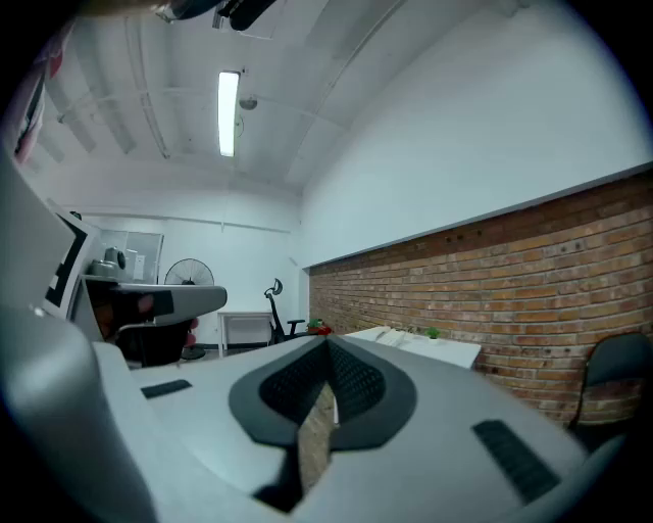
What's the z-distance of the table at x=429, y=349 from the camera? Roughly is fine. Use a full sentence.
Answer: The picture puts the table at x=429, y=349 at a depth of 0.7 meters.
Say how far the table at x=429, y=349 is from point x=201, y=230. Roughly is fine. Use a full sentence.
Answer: The straight-line distance between the table at x=429, y=349 and point x=201, y=230 is 3.1 meters.
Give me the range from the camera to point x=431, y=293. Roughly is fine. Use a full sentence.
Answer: The camera is separated from point x=431, y=293 by 0.9 meters.
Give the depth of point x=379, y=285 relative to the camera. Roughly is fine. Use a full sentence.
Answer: The distance between the camera and point x=379, y=285 comes out to 1.3 meters.
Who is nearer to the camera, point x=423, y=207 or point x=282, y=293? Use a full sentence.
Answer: Of point x=423, y=207 and point x=282, y=293, the camera is closer to point x=423, y=207.
